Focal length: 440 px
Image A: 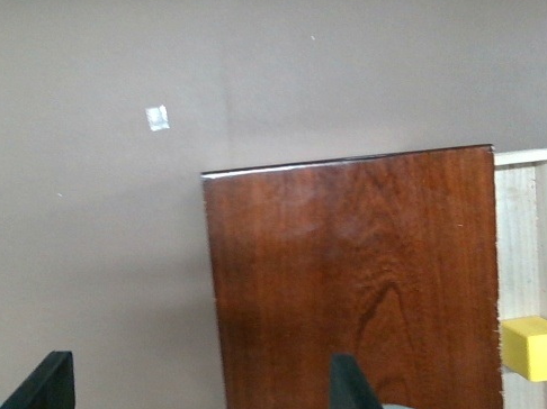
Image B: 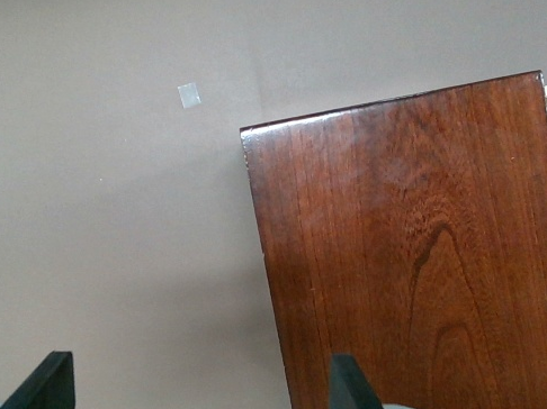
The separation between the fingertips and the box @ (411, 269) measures 27.3 cm.
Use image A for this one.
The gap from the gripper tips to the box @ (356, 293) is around 25.5 cm.
